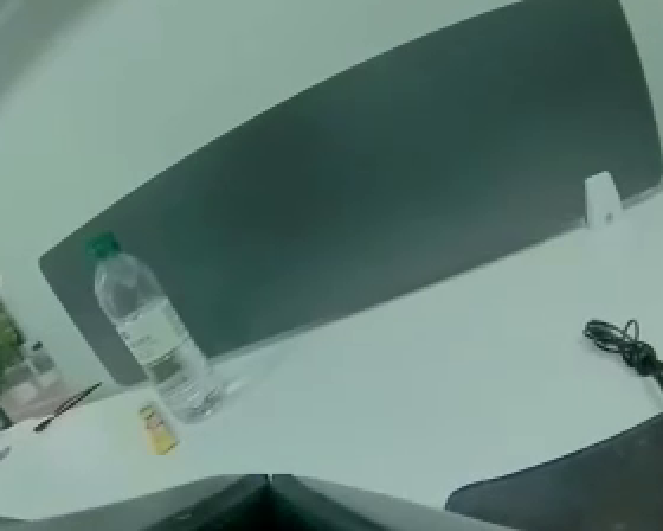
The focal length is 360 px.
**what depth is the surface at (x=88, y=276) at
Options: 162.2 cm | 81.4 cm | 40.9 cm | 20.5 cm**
40.9 cm

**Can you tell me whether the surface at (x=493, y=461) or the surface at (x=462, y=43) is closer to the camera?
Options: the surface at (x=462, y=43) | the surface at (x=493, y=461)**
the surface at (x=493, y=461)

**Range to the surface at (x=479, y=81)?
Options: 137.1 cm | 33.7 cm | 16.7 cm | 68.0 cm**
33.7 cm

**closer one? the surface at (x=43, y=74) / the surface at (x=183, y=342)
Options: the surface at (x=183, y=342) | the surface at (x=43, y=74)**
the surface at (x=183, y=342)

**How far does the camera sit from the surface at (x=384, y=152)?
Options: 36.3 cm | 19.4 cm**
36.3 cm

